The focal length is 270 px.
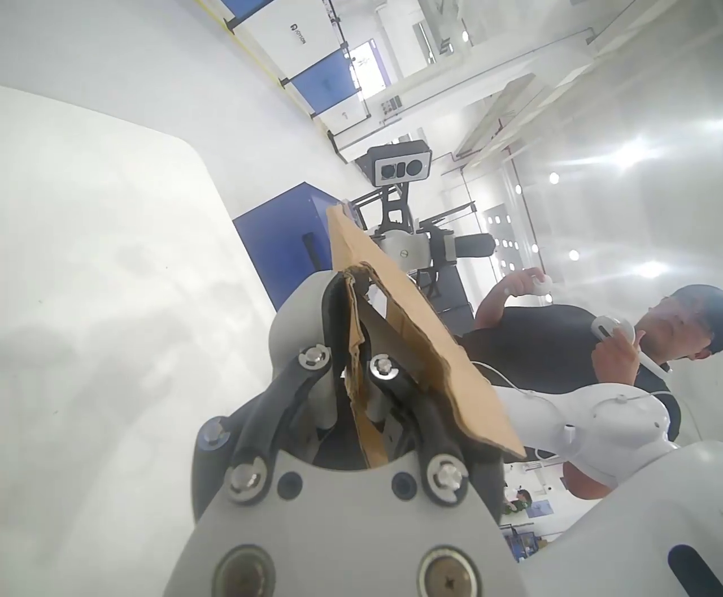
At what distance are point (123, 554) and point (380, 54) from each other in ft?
22.759

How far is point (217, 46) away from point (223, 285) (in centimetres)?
318.3

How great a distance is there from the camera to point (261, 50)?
10.667 feet

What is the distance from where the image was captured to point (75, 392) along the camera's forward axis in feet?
0.834

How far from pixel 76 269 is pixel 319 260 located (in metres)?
0.520

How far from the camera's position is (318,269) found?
0.750 meters

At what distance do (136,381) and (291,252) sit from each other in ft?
1.685

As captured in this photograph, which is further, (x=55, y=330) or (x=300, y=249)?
(x=300, y=249)

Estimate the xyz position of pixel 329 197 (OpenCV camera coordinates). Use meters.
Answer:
(-0.079, -0.370, 0.982)

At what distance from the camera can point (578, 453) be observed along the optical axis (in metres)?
0.378

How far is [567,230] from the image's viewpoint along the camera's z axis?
516.3cm

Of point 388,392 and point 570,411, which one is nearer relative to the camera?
point 388,392

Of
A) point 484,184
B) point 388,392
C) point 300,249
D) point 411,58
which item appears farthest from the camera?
point 484,184

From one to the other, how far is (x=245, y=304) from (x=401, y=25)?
681.5 cm

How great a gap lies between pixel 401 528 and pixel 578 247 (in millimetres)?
6717

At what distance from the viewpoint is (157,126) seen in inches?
55.75

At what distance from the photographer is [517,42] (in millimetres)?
3794

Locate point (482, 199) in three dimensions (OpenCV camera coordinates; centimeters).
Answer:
(315.6, -238.6, 641.4)

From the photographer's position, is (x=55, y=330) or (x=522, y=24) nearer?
(x=55, y=330)

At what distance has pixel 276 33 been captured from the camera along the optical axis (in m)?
3.088

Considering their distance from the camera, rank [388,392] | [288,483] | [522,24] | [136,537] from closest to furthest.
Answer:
[288,483] → [388,392] → [136,537] → [522,24]

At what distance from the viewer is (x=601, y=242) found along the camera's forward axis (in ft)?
14.855

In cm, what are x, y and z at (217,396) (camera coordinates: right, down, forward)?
(-21.0, 15.3, 41.6)
